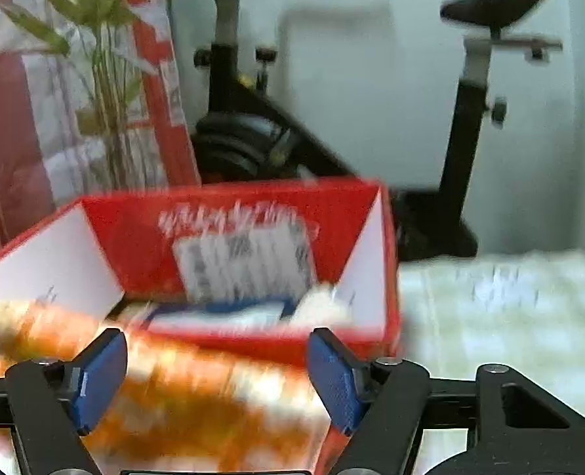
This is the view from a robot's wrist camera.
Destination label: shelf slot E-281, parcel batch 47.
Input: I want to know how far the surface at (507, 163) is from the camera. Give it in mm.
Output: 1187 millimetres
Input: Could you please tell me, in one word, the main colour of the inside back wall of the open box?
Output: Red
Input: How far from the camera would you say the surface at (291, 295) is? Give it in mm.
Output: 461 millimetres
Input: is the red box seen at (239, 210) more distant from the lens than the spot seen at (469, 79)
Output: Nope
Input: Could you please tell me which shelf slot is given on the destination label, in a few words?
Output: Shelf slot E-281
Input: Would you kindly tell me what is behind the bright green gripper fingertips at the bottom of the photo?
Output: The fingertips are dark, not bright green.
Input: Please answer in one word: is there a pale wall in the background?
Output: Yes
